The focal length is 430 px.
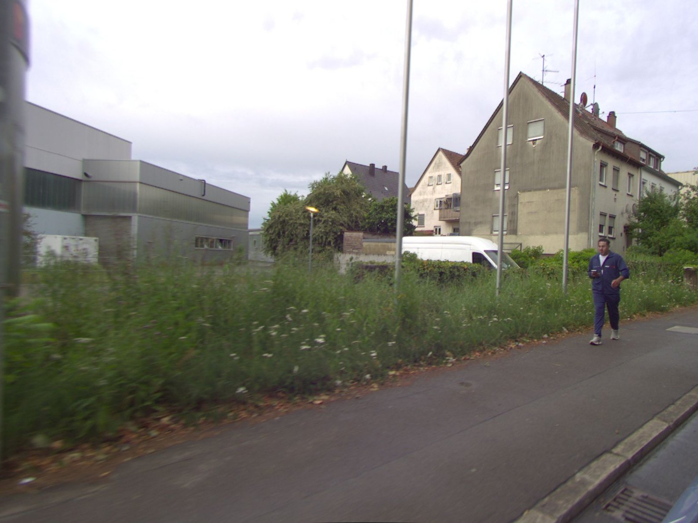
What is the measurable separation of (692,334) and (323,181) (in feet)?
113

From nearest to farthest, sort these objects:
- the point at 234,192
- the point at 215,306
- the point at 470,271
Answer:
the point at 215,306
the point at 470,271
the point at 234,192

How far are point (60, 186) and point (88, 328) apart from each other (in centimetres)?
4052

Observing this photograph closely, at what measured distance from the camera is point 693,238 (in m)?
19.3

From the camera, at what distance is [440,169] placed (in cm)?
4522

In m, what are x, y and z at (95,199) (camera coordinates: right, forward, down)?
(-22.56, 39.52, -5.35)

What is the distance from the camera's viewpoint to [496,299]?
8.03 m

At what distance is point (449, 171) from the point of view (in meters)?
44.4

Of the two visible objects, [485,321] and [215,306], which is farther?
[485,321]

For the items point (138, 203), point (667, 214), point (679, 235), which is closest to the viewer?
point (679, 235)

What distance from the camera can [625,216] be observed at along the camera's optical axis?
26.4m

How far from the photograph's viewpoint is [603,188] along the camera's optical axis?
24.2 m

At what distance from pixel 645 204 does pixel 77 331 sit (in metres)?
27.7

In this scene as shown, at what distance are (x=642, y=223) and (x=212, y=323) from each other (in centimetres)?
2620

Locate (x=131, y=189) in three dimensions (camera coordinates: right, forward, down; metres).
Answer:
(-19.06, 38.85, -6.13)

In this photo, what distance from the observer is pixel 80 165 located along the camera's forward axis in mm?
39309

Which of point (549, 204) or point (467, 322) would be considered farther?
point (549, 204)

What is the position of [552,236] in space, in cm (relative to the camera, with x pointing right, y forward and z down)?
(1203, 2506, -141)

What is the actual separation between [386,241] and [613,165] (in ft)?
47.0

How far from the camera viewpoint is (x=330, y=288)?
735 centimetres

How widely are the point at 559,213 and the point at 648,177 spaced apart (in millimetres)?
9600

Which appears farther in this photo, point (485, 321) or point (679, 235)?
point (679, 235)

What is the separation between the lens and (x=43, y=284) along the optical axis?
4.84 m
